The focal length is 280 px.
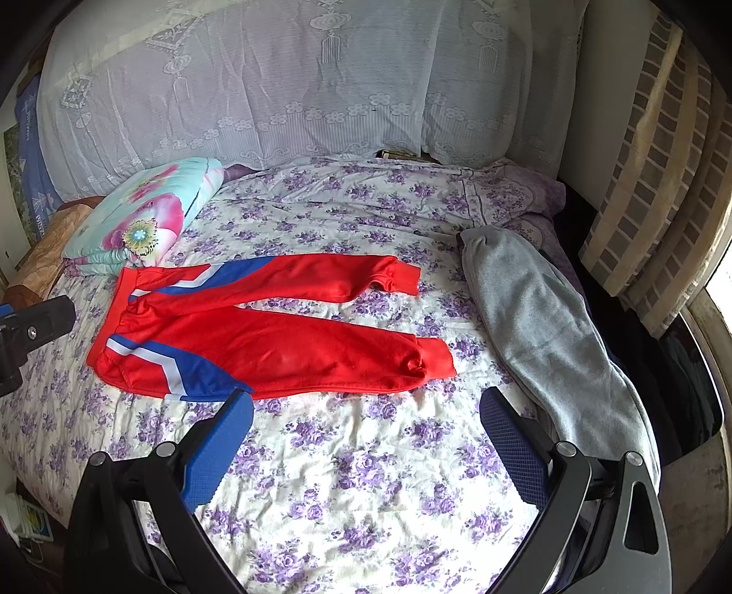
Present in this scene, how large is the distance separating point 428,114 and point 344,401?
2.128ft

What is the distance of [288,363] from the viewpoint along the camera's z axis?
0.389 metres

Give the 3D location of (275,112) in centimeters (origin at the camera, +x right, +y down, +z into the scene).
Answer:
(-24.3, -52.2, 57.6)

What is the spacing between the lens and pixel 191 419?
1.045ft

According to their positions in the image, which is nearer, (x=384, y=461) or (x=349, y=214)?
(x=384, y=461)

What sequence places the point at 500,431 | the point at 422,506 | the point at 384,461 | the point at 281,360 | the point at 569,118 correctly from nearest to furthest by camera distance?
the point at 500,431 < the point at 422,506 < the point at 384,461 < the point at 281,360 < the point at 569,118

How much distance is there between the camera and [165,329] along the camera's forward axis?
40.0 cm

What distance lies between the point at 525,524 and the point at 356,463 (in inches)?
9.64

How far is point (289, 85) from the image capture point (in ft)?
1.702

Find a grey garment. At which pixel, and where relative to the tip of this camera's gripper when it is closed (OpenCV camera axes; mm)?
(540, 329), offset (287, -6, 280)

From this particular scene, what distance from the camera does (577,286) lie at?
520mm

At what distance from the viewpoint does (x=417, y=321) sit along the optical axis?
468 millimetres

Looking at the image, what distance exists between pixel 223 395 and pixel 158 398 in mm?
121

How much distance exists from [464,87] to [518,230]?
15.19 inches

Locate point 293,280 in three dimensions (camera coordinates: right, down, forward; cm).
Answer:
(-13.2, -5.4, 48.9)

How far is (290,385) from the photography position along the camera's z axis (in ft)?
1.167

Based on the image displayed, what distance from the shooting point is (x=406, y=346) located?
399mm

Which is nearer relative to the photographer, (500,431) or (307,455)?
(500,431)
